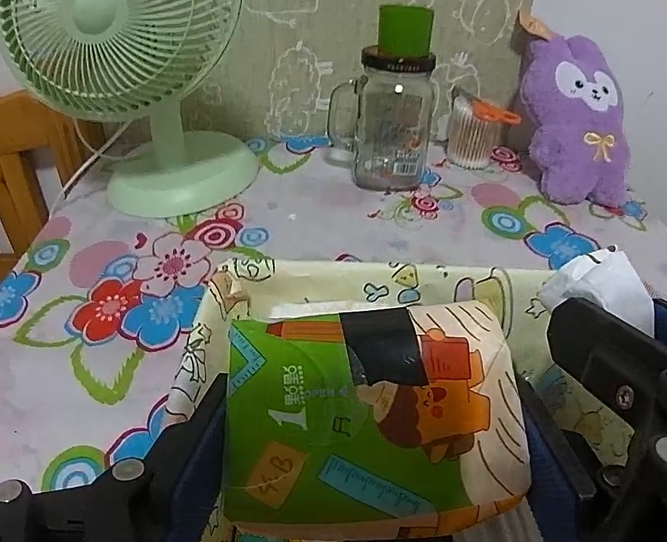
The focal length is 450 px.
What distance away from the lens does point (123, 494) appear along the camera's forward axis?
68mm

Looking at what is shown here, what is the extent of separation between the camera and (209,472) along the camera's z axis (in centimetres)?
8.6

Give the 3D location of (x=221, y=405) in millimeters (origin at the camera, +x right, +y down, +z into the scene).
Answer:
(-27, 31, 99)

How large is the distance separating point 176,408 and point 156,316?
0.185 m

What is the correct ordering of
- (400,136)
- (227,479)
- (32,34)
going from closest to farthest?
(227,479) < (32,34) < (400,136)

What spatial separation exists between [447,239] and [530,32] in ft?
0.957

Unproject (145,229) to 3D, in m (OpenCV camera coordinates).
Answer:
(-0.180, -0.039, 0.397)

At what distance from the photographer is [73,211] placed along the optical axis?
423 mm

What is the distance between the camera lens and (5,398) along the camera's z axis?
0.245 meters

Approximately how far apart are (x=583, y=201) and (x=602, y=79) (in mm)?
156

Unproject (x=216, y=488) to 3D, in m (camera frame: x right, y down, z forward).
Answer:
(-0.027, 0.048, 0.089)

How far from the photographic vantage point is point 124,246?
0.377 m

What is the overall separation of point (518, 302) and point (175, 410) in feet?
0.542

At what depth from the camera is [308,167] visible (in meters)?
0.493

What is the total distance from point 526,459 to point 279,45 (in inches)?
20.37

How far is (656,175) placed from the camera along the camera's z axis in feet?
1.932

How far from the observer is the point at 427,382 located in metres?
0.102

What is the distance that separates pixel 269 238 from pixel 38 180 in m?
0.455

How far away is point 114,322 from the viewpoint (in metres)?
0.307

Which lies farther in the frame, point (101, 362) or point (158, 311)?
point (158, 311)

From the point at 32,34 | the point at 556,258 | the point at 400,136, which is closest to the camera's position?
the point at 32,34

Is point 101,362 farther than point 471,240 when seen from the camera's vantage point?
No
